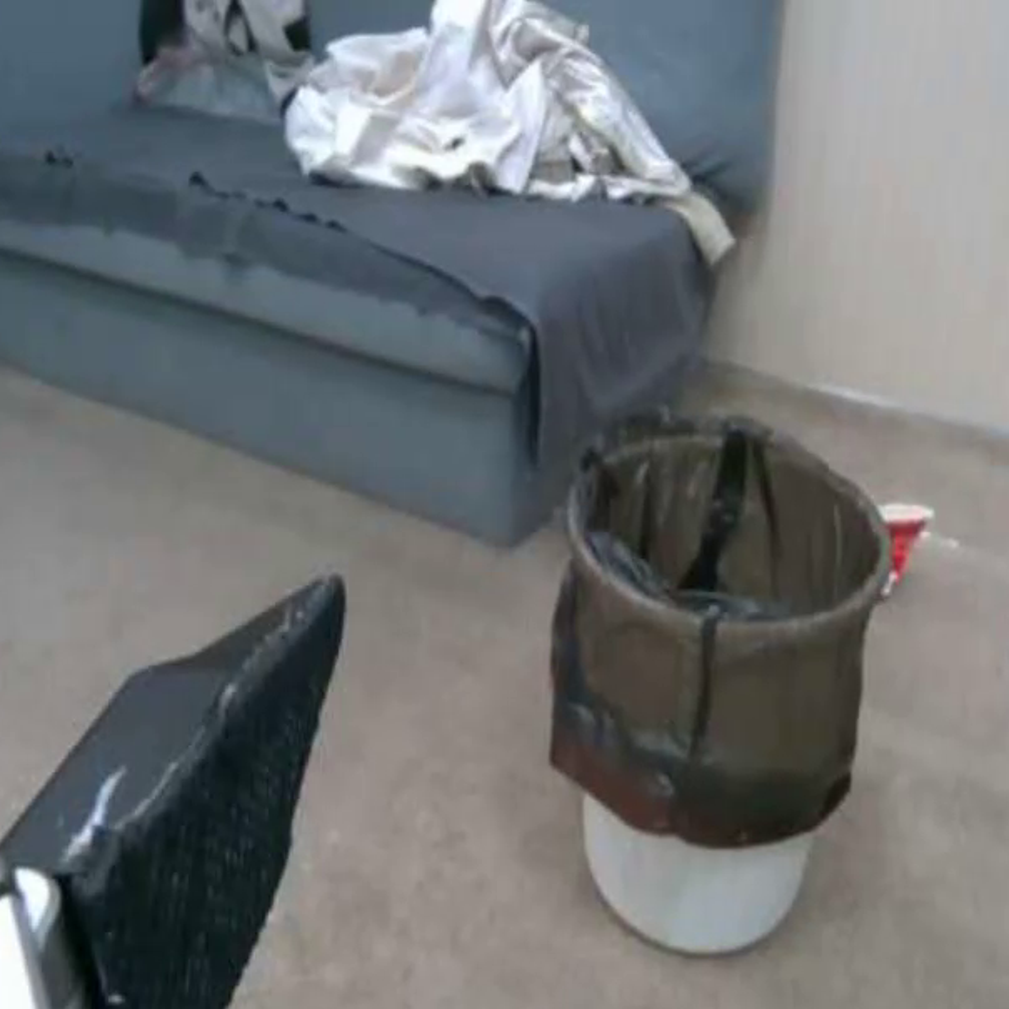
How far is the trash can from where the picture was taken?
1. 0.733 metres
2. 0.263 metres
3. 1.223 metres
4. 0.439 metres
1
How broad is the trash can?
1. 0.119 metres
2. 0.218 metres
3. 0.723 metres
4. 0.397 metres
2
